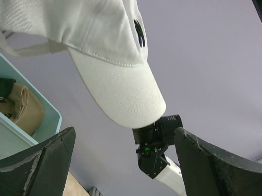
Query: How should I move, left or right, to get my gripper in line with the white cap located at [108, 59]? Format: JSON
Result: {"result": "left"}
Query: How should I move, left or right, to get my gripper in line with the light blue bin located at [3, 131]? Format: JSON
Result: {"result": "left"}
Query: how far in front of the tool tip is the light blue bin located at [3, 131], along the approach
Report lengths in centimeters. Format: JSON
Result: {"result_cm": 14.1}
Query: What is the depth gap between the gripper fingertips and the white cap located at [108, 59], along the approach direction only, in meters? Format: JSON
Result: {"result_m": 0.096}
